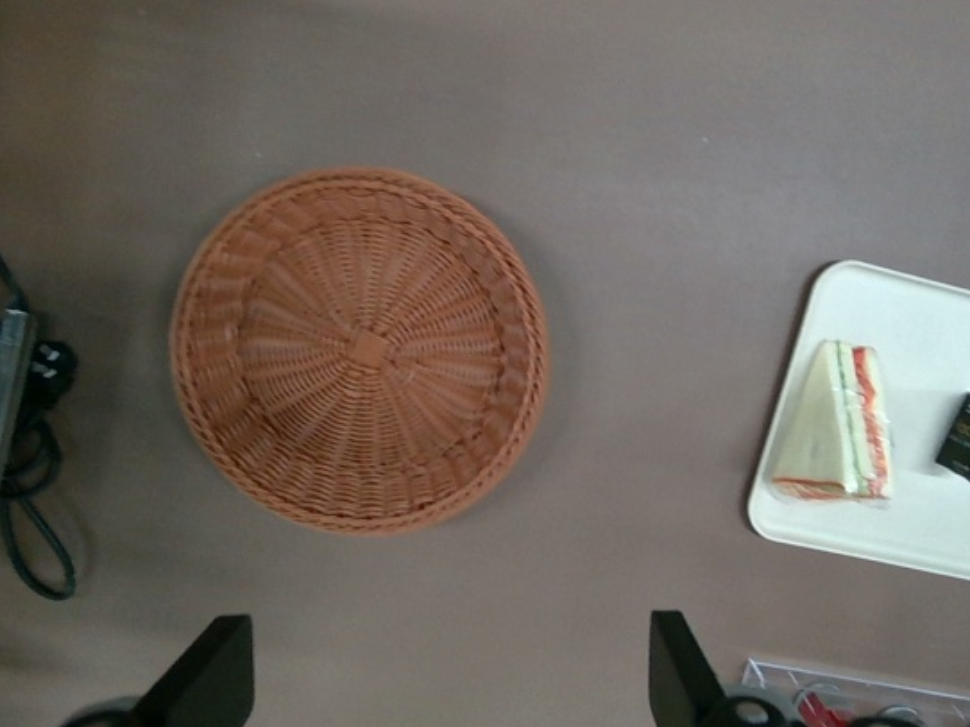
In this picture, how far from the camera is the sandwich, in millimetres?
562 millimeters.
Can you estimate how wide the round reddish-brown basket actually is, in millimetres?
291 millimeters.
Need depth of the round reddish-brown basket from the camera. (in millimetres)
584 millimeters.
